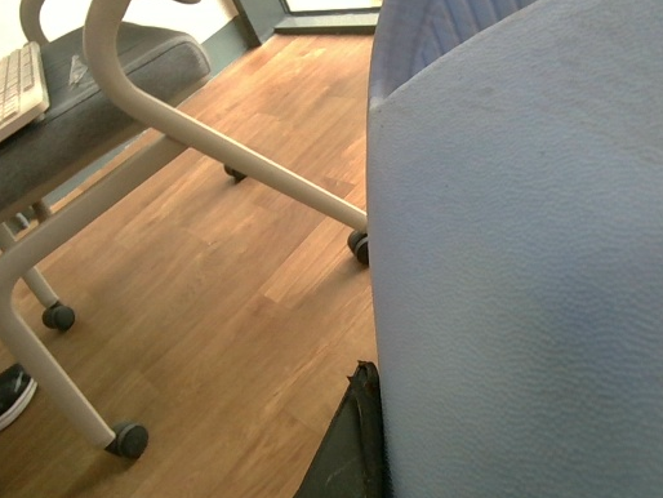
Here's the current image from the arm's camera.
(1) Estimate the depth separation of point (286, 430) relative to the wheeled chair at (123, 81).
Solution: 17 centimetres
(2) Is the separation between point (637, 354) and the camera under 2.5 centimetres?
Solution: no
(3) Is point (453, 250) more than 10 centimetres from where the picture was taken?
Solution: no
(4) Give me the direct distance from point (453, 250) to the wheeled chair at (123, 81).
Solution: 51 centimetres
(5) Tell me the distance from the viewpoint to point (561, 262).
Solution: 6 centimetres
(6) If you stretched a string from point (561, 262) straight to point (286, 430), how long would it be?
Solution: 66 centimetres
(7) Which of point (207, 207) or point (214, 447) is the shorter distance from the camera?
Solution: point (214, 447)
